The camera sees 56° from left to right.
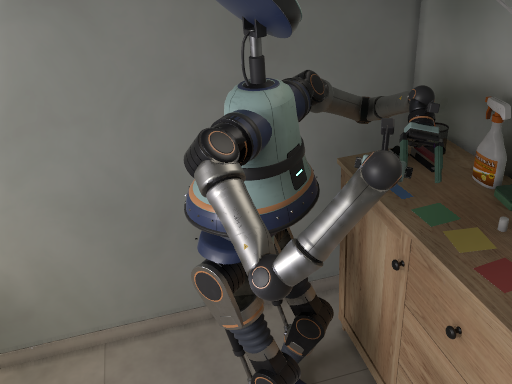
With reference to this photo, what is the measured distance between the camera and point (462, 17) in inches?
64.31

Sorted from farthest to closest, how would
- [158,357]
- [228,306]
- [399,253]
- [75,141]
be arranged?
[158,357]
[75,141]
[399,253]
[228,306]

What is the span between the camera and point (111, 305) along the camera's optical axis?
6.985ft

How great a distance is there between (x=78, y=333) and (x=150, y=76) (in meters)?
1.210

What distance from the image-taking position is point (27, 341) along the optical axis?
210.3 cm

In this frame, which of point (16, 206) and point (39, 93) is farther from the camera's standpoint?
point (16, 206)

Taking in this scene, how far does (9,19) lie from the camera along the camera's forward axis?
1.521 meters

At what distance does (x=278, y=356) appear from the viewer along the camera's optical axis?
141.4 centimetres

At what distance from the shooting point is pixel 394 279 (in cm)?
153.2

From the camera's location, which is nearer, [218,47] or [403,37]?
[218,47]

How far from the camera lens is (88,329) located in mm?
2157

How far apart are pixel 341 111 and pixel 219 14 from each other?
0.580 metres

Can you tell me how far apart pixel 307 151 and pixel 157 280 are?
869mm

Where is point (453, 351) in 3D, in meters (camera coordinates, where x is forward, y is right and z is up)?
(1.252, 0.515, -0.416)

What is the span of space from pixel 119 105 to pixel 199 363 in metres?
1.131

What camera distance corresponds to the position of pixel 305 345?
1.653 m

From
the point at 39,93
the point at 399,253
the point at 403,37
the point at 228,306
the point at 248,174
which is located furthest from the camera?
the point at 403,37

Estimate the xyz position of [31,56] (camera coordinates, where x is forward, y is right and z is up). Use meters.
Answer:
(1.587, -0.741, 0.447)

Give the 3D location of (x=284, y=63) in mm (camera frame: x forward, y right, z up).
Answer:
(1820, 108, 487)

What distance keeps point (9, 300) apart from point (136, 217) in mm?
634

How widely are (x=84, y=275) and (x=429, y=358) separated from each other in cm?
138.5

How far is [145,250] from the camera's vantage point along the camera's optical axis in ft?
6.703

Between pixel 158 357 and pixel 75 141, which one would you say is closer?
pixel 75 141
